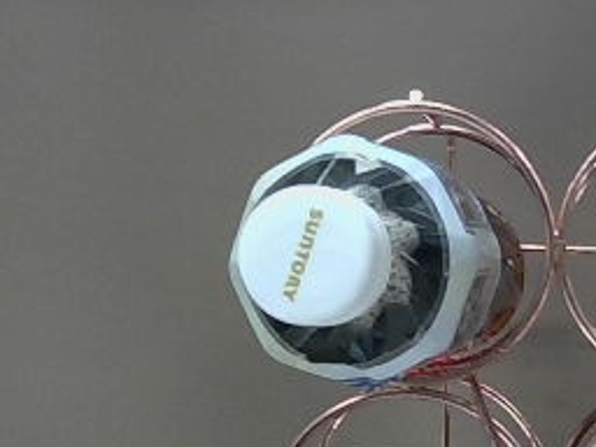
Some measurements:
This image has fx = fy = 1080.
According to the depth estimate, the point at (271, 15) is 504 mm from the camera.
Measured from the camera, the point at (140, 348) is 513 mm away.
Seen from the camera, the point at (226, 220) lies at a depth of 506 mm.
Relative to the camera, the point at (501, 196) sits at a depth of 483 mm.
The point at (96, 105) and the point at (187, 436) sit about 157 mm from each other.
